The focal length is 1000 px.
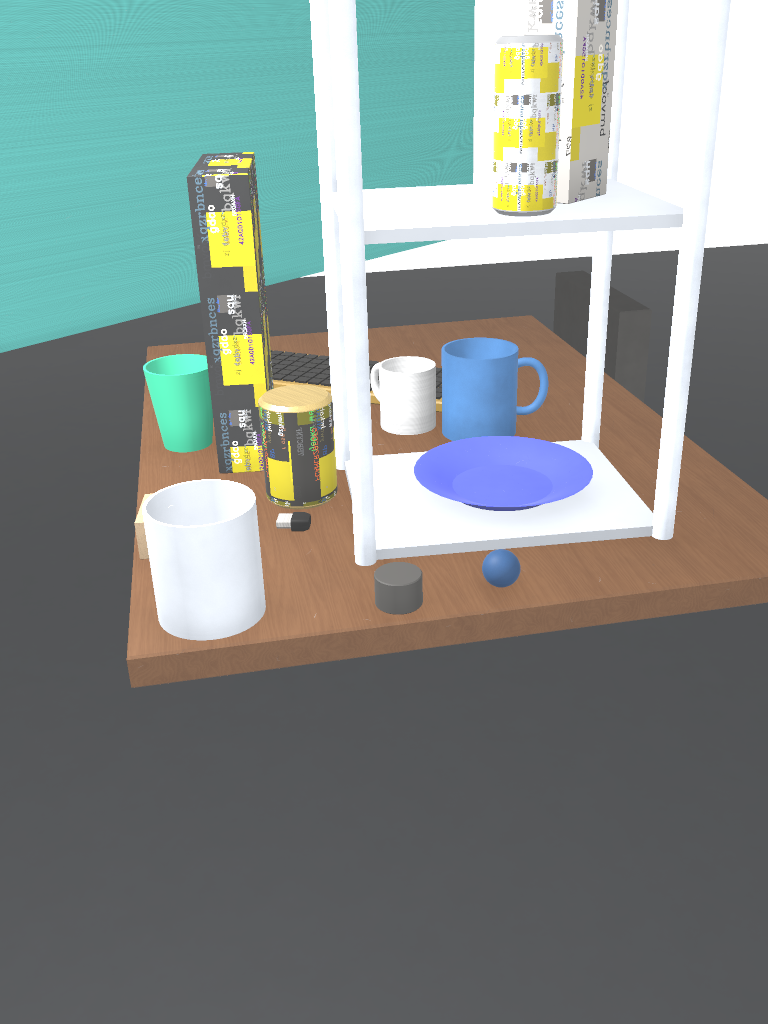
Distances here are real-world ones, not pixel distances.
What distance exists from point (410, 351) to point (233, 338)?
0.499 m

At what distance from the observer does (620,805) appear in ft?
5.669

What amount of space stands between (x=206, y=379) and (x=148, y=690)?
110.9 cm

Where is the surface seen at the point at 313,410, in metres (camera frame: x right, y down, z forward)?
(-0.068, -0.098, 0.972)

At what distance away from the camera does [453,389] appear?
114.1 centimetres

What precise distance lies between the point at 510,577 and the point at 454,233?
28.6 centimetres

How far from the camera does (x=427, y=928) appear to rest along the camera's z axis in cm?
150.5

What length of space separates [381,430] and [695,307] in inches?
18.03

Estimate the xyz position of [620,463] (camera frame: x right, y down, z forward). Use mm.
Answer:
(259, -53, 1097)

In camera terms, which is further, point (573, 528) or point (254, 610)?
point (573, 528)

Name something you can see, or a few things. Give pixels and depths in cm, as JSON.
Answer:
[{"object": "can", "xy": [526, 124], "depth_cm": 78.9}, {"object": "ball", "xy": [501, 568], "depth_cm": 84.5}]

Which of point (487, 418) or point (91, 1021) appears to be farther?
point (91, 1021)

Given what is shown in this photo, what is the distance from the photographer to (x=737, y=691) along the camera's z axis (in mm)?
2008

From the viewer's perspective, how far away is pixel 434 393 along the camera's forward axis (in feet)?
3.908

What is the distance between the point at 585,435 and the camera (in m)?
1.126

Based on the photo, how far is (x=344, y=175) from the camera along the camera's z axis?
759 mm

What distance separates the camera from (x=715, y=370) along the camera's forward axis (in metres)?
3.819

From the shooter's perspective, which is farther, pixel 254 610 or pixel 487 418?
pixel 487 418
